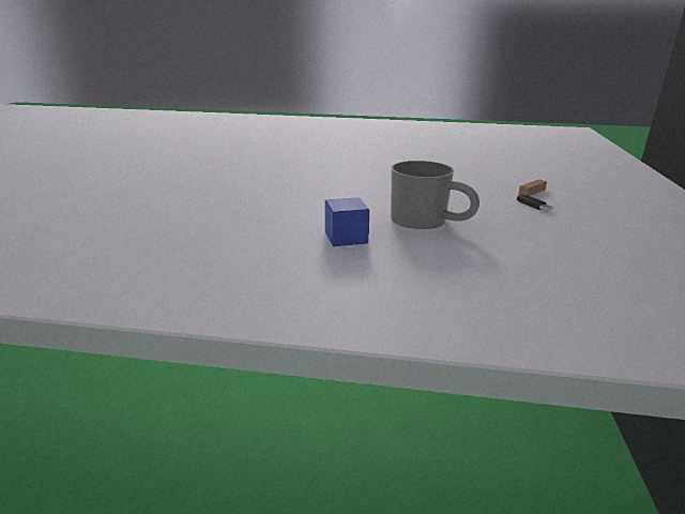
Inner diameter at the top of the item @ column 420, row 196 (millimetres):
69
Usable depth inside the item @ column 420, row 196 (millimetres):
59
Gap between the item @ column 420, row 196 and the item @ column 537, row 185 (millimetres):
149
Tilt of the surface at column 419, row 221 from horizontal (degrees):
87
